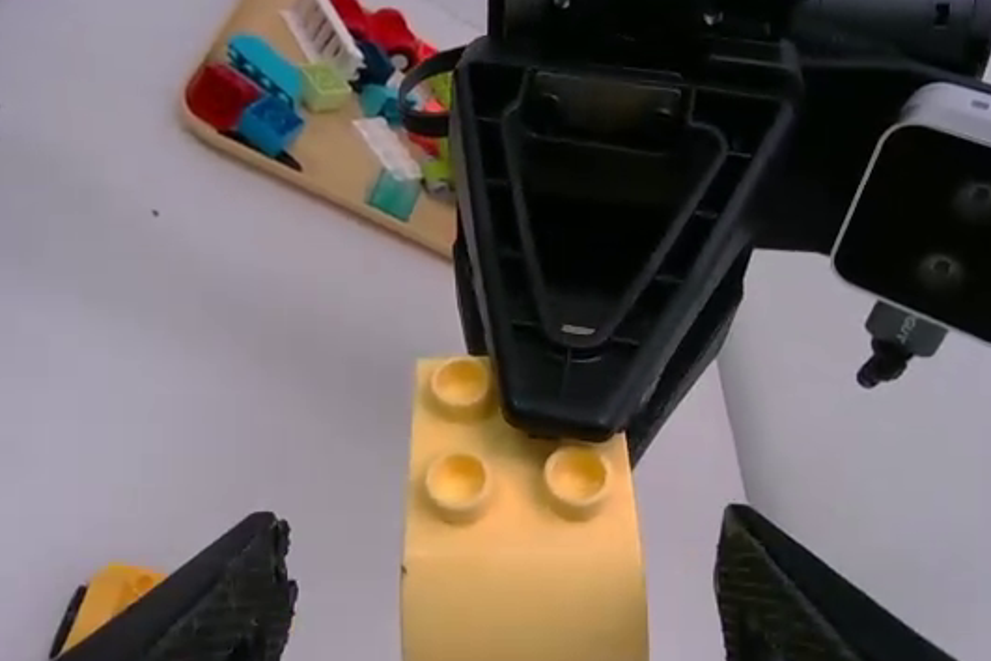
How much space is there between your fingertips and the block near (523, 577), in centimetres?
0.4 cm
